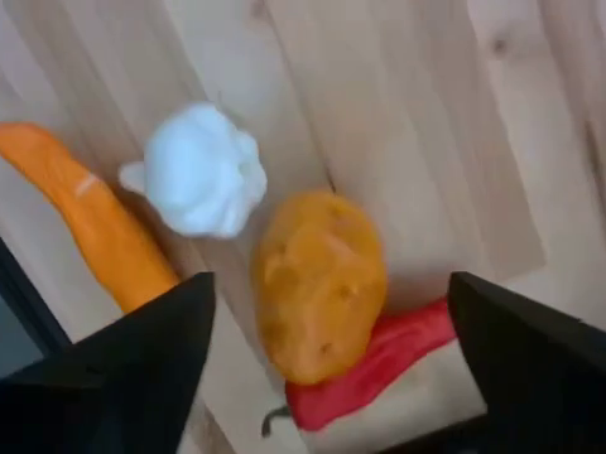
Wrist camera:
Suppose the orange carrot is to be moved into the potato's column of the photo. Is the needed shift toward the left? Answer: No.
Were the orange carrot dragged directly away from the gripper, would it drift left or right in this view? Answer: Left.
